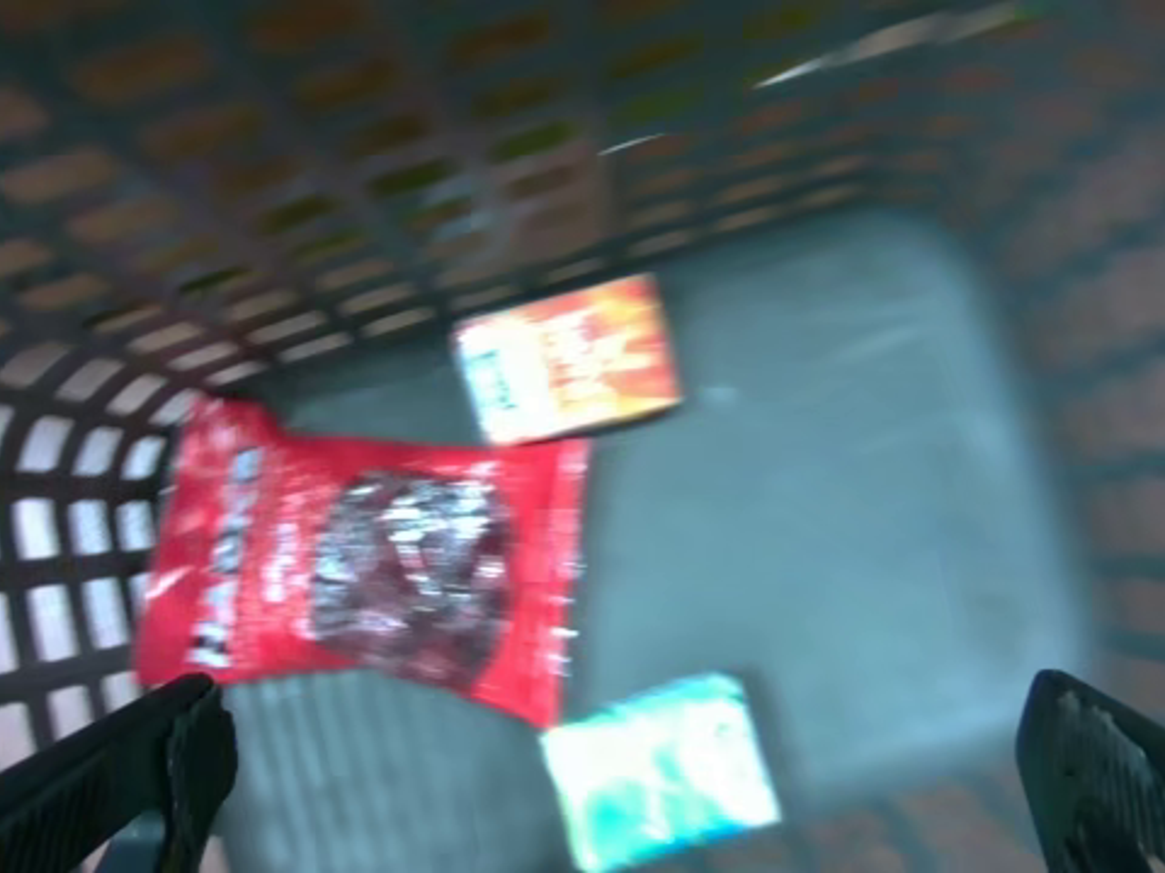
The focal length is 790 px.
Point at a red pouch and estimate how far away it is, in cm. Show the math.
Location: (360, 554)
Opposite edges: (160, 539), (570, 583)
Size in pixels = sqrt((570 - 160)**2 + (583 - 539)**2) = 412 px
True size ~ 16.6 cm
Depth = focal length * true size / size in pixels = 790 * 16.6 / 412 = 31.8 cm
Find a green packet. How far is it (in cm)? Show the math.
Location: (656, 765)
Opposite edges: (562, 801), (754, 743)
Size in pixels = sqrt((754 - 562)**2 + (801 - 743)**2) = 201 px
True size ~ 7.5 cm
Depth = focal length * true size / size in pixels = 790 * 7.5 / 201 = 29.5 cm
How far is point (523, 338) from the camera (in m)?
0.317
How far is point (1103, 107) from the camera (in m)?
0.225
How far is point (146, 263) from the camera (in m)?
0.226
